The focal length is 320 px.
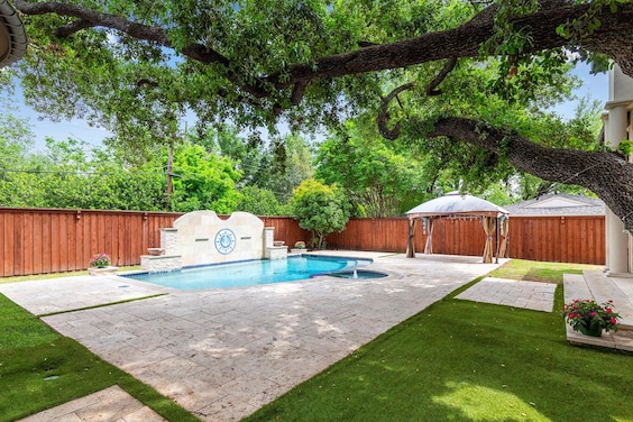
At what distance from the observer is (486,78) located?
21.3 feet

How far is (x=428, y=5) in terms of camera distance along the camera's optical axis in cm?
604

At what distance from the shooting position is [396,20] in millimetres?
6071

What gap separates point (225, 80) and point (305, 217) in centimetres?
1179

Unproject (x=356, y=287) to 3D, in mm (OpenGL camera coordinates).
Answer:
(840, -1653, -6821)

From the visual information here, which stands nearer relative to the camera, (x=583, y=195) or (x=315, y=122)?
(x=315, y=122)

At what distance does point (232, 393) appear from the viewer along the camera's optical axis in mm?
2536

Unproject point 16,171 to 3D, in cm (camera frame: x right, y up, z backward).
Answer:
(-1415, 187, -1439)

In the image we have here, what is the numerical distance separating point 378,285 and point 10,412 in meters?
6.13

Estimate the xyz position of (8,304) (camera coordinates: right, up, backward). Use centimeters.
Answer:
(-520, -158, -508)

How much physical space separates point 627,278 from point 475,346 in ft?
17.9

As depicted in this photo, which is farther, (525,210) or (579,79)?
(525,210)

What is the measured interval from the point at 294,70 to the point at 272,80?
352 millimetres

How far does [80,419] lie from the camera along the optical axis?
6.93ft

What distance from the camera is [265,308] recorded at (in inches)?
204

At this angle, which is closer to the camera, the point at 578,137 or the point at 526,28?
the point at 526,28

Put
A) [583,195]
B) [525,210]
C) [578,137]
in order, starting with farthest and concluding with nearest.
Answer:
[583,195]
[525,210]
[578,137]

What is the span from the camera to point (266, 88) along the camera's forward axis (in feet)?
13.1

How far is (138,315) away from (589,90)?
80.3 ft

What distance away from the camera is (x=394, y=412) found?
2306 millimetres

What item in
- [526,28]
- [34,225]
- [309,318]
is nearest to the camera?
[526,28]

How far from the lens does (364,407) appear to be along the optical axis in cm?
236

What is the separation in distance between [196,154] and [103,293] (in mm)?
14688
